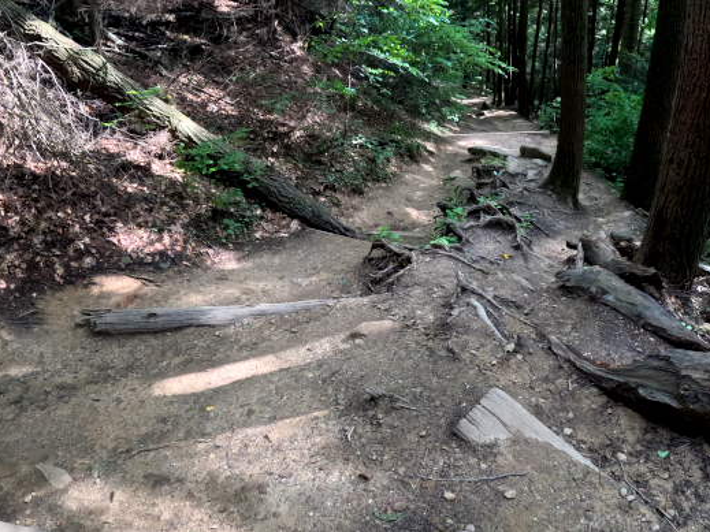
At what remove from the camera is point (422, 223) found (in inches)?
358

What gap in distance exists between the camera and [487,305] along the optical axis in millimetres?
4744

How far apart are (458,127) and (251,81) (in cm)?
889

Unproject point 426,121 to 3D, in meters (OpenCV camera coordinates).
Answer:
(2.22, -4.47, 15.08)

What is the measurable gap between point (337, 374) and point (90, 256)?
4.02 metres

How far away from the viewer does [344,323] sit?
4956 mm

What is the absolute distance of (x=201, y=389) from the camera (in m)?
4.36

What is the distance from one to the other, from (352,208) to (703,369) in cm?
706

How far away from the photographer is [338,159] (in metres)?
10.3

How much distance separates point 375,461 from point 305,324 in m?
2.16

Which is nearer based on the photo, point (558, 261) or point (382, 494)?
point (382, 494)

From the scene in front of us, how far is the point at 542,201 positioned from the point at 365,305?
510 centimetres

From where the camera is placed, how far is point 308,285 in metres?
6.46

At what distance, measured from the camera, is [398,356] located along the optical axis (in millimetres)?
4174

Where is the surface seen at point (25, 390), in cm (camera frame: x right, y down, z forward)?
(-284, 108, 457)

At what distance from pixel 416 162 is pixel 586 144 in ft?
13.8

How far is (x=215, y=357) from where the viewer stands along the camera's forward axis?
15.9ft

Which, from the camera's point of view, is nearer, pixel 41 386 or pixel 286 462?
pixel 286 462

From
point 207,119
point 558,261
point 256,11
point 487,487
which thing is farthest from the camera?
point 256,11

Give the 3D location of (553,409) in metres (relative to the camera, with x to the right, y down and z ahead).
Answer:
(1.46, 1.05, 3.50)

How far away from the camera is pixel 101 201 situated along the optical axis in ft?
23.1

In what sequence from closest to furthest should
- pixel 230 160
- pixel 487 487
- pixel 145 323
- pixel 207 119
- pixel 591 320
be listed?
pixel 487 487 → pixel 591 320 → pixel 145 323 → pixel 230 160 → pixel 207 119
